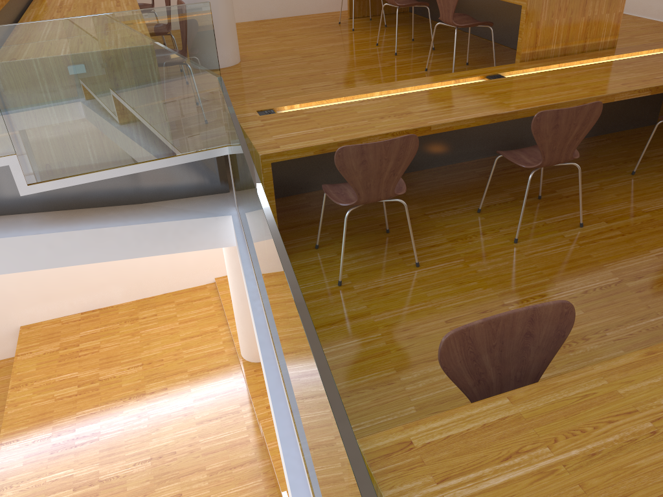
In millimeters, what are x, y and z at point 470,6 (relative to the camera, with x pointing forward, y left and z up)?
(5364, -1297, 2265)

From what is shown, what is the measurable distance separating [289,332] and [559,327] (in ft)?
2.37

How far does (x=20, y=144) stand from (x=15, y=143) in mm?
20

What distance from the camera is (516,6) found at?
186 inches

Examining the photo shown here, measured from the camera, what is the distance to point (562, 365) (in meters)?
2.22

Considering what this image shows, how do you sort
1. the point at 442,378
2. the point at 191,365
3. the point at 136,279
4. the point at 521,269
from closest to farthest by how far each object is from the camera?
the point at 442,378 < the point at 521,269 < the point at 191,365 < the point at 136,279

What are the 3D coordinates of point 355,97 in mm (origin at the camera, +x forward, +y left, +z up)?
(3265, -138, 860)

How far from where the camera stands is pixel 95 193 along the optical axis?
11.1ft

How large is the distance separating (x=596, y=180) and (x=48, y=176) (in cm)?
317

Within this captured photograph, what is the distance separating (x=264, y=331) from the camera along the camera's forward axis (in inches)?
108

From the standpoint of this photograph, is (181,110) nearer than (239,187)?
No

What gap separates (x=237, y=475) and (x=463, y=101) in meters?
4.04

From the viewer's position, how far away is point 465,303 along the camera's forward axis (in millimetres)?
2578

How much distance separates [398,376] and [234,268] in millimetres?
3895

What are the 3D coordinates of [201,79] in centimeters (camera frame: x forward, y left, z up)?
(307, 69, 91)

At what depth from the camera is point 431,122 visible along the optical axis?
9.29 ft

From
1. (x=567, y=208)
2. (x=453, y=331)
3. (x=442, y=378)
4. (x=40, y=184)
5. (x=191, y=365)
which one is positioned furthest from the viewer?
(x=191, y=365)

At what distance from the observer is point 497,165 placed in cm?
380

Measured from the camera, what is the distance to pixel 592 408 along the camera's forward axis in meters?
1.27

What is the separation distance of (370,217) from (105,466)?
4.00 m

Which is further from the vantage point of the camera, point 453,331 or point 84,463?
point 84,463

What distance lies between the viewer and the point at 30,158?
2922 millimetres

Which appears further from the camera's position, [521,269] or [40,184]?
[40,184]
